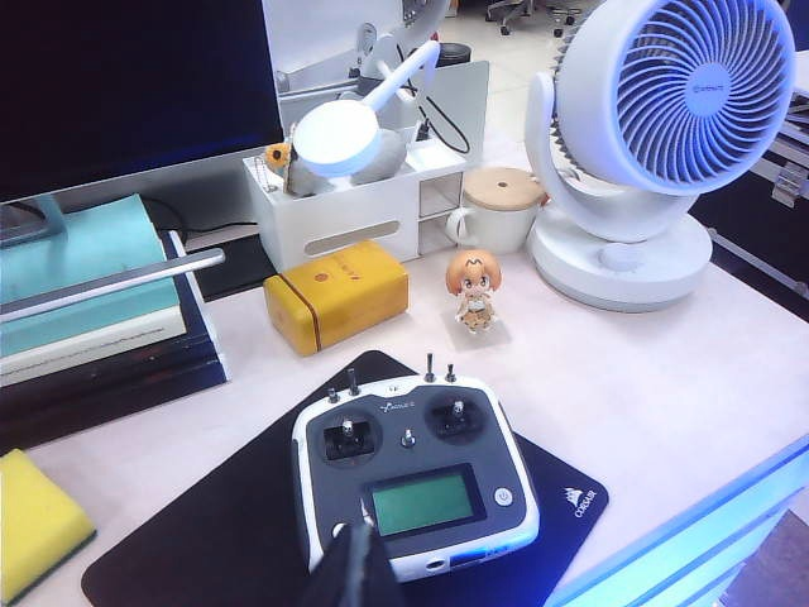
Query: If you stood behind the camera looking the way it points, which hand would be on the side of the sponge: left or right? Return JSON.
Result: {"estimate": "left"}
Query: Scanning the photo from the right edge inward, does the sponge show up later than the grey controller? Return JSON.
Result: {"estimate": "yes"}
